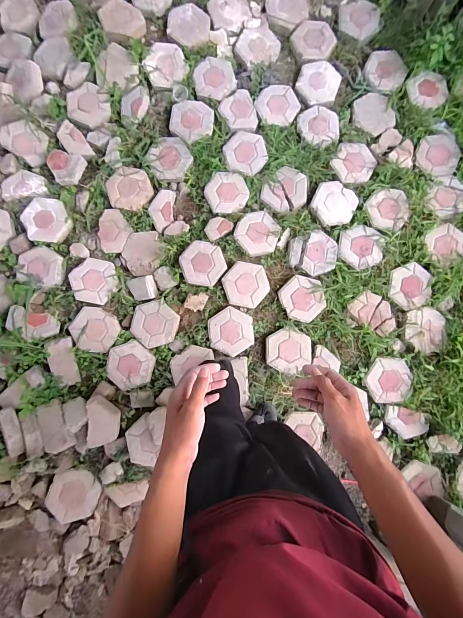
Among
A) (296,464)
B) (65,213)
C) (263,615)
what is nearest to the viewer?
(263,615)

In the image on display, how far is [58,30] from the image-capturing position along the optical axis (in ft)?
4.979

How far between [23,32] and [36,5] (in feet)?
0.532

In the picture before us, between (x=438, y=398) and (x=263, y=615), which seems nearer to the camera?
(x=263, y=615)

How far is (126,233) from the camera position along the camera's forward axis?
144.6cm

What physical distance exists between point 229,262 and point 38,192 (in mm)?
958

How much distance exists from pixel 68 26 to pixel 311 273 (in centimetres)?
168.5

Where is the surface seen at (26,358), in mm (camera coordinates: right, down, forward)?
(-872, 209, 1317)

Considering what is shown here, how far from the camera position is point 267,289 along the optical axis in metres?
1.426

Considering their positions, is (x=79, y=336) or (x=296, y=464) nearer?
(x=296, y=464)

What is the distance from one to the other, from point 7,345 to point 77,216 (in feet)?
2.112

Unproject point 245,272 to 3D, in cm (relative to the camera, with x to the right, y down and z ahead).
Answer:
(6.5, -16.3, 140.6)

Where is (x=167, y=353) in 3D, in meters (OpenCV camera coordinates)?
(-0.290, 0.202, 1.403)

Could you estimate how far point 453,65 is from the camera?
54.96 inches

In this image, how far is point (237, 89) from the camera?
1.499m

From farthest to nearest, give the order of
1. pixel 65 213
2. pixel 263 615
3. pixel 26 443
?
1. pixel 65 213
2. pixel 26 443
3. pixel 263 615

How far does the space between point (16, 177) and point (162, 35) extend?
0.989 metres

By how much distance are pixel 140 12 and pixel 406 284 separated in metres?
1.794

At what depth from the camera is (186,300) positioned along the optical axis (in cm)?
141.4

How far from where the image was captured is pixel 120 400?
138.0 centimetres

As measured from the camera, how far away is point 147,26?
1512 millimetres

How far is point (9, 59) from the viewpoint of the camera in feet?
5.061

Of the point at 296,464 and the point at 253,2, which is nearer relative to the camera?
the point at 296,464
